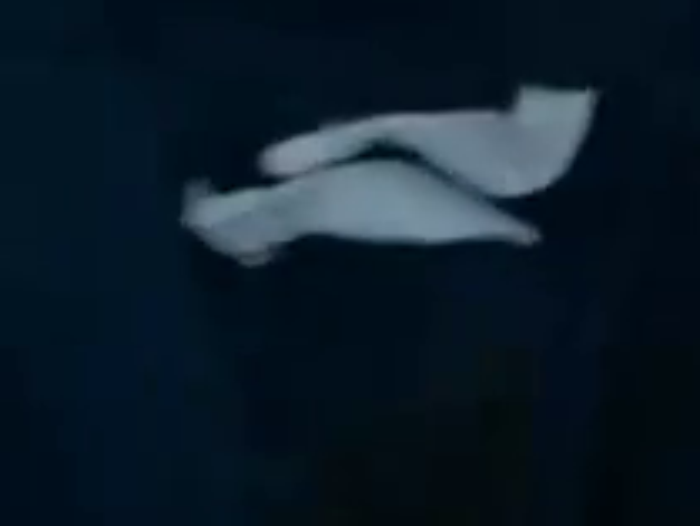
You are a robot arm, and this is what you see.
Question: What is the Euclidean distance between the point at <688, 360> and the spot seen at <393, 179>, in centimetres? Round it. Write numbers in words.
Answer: Five centimetres.

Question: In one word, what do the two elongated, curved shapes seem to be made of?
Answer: Fabric

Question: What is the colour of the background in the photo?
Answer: The background is a very dark blue, close to black.

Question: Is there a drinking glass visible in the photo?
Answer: No, none is visible.

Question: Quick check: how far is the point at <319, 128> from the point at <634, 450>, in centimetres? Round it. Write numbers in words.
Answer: Seven centimetres.

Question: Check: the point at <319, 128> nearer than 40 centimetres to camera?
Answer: Yes.

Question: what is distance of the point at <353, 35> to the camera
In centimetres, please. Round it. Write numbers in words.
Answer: Seventeen centimetres.

